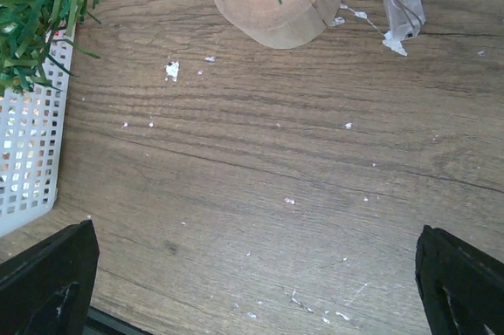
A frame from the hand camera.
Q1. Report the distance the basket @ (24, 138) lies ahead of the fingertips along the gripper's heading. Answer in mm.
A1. 212 millimeters

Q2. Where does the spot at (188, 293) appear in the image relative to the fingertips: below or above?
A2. below

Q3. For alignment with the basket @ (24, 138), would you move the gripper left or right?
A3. left

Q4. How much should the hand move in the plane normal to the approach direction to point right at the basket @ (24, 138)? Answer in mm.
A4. 234 millimeters to the left, then 76 millimeters down

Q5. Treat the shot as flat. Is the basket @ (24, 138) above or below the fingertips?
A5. above

